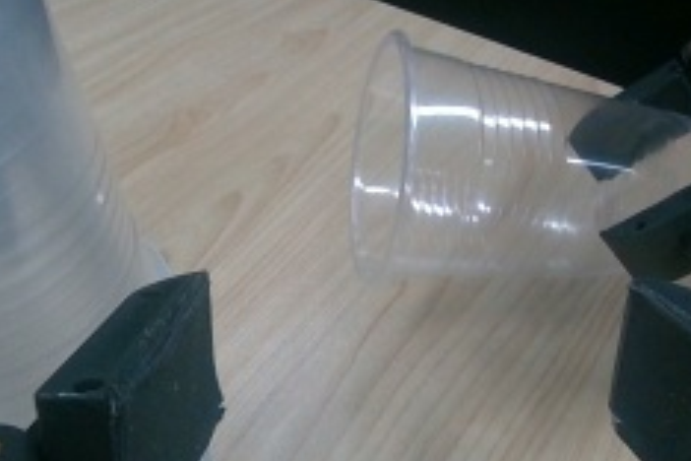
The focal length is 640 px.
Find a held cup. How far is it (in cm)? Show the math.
Position in the image: (500, 166)
Endpoints: (497, 274), (553, 84)
Size in the image = √((553 - 497)² + (274 - 84)²) = 198 px
Actual size ≈ 5.7 cm
Distance = focal length · actual size / size in the image = 640 · 5.7 / 198 = 18.4 cm
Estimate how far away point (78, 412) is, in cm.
6.8
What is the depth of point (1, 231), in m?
0.10
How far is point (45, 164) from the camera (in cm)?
9.7
